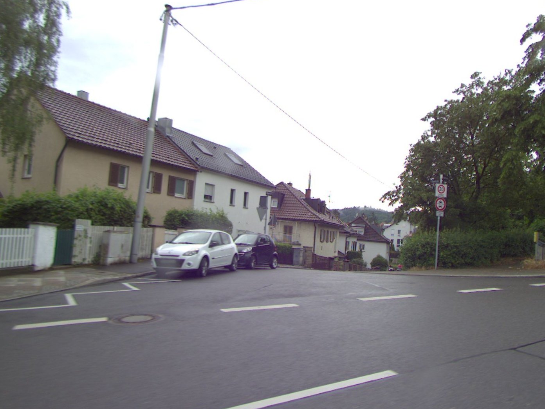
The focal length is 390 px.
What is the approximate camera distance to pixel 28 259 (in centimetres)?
1047

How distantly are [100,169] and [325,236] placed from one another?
26.2 meters

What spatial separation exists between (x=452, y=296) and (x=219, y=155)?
71.9 feet

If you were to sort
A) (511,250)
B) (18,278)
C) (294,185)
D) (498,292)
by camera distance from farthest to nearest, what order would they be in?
1. (294,185)
2. (511,250)
3. (18,278)
4. (498,292)

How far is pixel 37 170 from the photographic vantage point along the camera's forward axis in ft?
57.3

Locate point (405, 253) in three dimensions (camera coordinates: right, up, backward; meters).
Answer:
(6.69, -2.38, -19.18)

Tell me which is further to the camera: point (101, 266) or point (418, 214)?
point (418, 214)

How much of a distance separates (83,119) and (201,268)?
11.4 meters

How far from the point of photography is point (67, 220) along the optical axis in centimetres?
1218

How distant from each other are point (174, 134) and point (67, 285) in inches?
697

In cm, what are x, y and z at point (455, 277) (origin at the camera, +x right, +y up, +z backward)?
(551, -212, -1146)

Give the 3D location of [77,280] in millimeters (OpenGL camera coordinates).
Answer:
(-4852, -1810, -9612)

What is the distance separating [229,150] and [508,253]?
68.8 feet

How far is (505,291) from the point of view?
346 inches

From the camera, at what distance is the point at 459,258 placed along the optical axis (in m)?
18.2

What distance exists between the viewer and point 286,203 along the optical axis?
1467 inches

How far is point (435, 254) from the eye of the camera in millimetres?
17769

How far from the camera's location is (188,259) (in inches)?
463

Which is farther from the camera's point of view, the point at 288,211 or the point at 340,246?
the point at 340,246

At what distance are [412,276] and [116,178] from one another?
14.2m

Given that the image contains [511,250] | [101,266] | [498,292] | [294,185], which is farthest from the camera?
[294,185]

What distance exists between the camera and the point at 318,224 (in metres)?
36.6

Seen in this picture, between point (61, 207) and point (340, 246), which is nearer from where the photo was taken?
point (61, 207)
